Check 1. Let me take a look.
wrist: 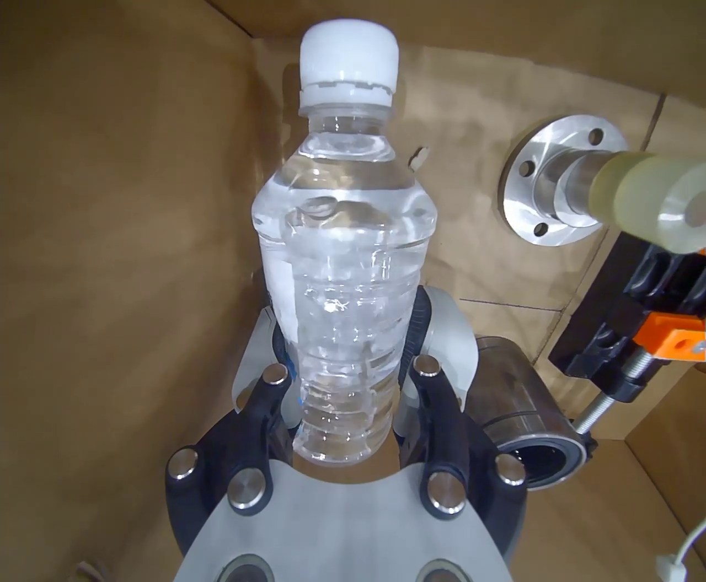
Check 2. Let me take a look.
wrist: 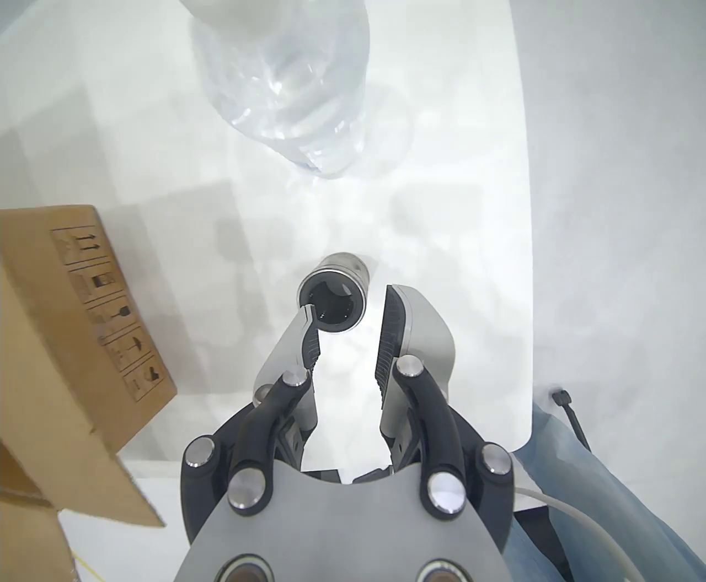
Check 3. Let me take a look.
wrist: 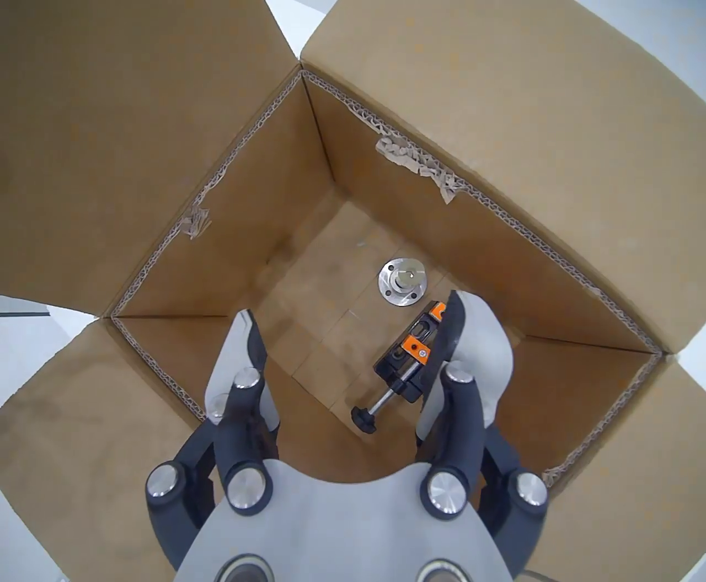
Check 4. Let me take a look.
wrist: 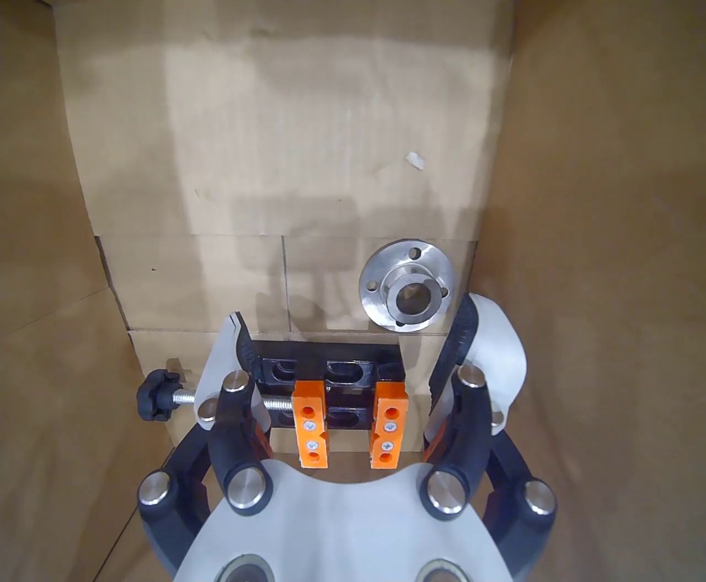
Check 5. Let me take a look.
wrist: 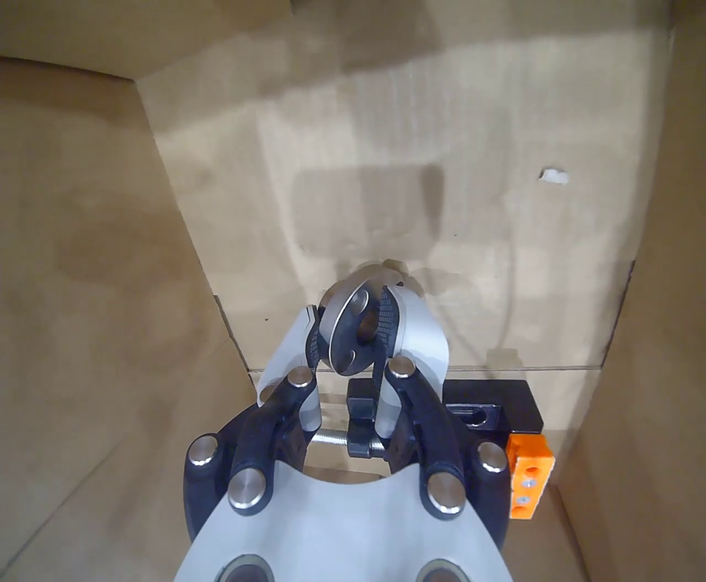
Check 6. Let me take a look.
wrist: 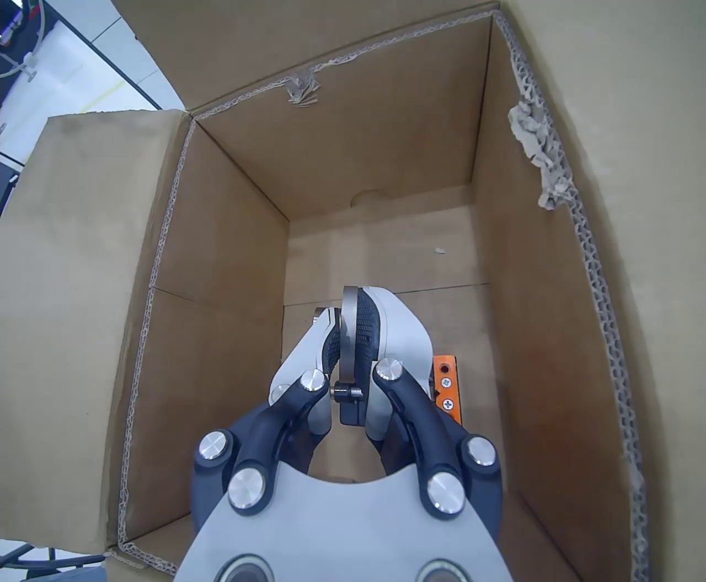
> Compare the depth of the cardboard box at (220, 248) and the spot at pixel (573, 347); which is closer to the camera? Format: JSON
{"value": "spot at pixel (573, 347)"}
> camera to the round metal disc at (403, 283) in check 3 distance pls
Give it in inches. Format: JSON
{"value_in": 12.4}
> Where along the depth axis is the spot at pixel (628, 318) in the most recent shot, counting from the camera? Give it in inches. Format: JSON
{"value_in": 3.2}
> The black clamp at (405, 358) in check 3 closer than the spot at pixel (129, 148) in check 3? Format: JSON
{"value": false}
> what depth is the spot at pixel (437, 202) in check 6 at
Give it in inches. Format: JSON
{"value_in": 11.1}
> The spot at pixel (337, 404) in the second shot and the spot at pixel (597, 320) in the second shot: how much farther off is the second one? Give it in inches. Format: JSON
{"value_in": 21.3}
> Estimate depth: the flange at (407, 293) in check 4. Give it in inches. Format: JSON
{"value_in": 6.1}
